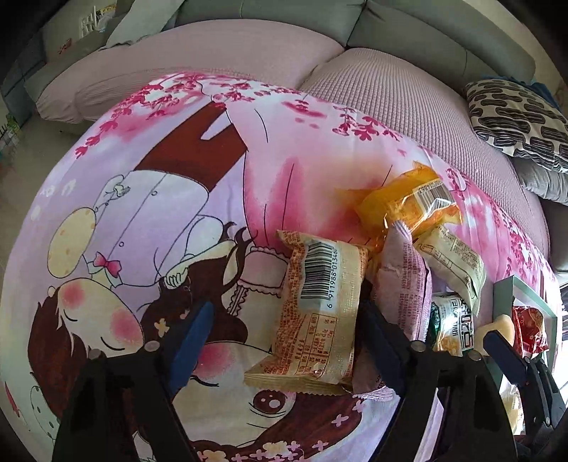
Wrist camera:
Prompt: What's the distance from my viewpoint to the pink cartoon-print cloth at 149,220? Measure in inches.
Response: about 5.1 inches

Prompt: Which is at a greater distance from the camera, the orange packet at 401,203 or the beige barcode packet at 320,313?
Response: the orange packet

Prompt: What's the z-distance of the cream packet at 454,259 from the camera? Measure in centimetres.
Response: about 13.2 centimetres

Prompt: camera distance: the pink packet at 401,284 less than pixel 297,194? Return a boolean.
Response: true

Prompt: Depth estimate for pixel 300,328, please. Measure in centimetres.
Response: about 9.6 centimetres

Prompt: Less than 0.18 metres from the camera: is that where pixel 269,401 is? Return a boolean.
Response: true

